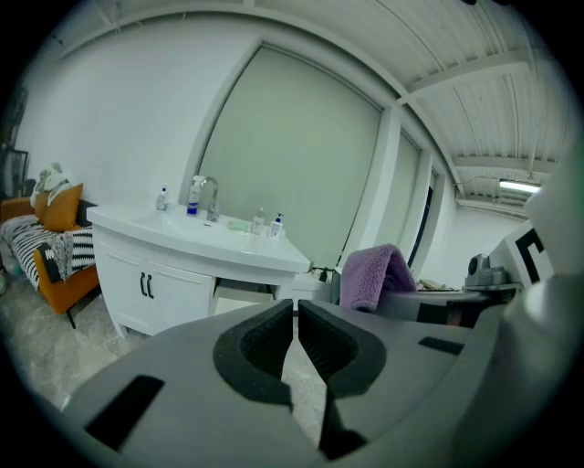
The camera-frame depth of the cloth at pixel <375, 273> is 8.4 cm.
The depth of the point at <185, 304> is 46.4 cm.
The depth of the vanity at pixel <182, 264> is 43.1 cm.
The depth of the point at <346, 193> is 134.1 cm.
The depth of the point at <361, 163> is 131.5 cm.
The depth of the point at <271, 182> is 108.4 cm.
